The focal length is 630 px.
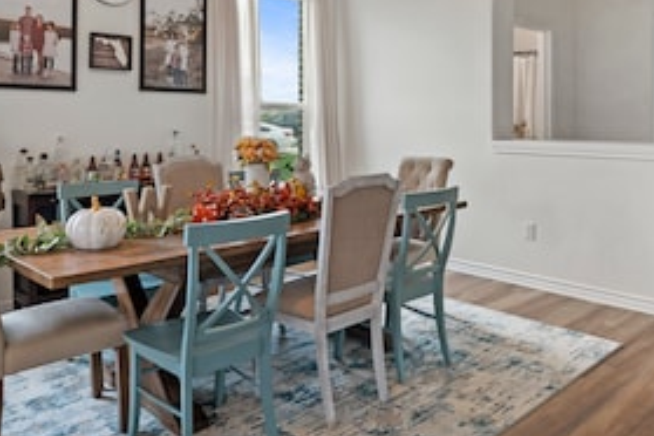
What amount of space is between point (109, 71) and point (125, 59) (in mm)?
144

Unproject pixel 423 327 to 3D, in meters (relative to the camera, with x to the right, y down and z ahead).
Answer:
(0.57, 0.61, 3.86)

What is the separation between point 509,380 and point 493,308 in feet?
3.67

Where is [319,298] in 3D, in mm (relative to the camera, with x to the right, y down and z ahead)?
(-26, 304, 2645)

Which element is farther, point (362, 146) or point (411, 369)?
point (362, 146)

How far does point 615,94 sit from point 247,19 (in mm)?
3691

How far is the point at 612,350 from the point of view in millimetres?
3473

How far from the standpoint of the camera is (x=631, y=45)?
5887 mm

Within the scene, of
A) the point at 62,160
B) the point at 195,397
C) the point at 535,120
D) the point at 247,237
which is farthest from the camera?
the point at 535,120

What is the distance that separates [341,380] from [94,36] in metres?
2.85

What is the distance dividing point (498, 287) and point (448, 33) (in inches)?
78.7

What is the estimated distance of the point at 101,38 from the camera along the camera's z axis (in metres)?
4.30

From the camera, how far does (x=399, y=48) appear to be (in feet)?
17.5

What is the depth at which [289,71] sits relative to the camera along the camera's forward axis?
5.52 meters

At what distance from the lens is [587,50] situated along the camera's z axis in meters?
6.24

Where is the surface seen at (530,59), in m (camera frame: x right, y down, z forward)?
(2.08, -1.63, 6.20)

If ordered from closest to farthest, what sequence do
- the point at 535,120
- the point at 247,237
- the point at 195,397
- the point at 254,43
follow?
the point at 247,237 → the point at 195,397 → the point at 254,43 → the point at 535,120

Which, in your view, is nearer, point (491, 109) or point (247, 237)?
point (247, 237)

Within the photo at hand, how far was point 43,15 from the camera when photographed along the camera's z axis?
401 cm

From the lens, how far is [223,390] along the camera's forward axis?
9.61 feet

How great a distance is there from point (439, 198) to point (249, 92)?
2.59 m

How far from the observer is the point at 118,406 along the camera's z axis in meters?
2.86

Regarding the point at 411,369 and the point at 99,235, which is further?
the point at 411,369
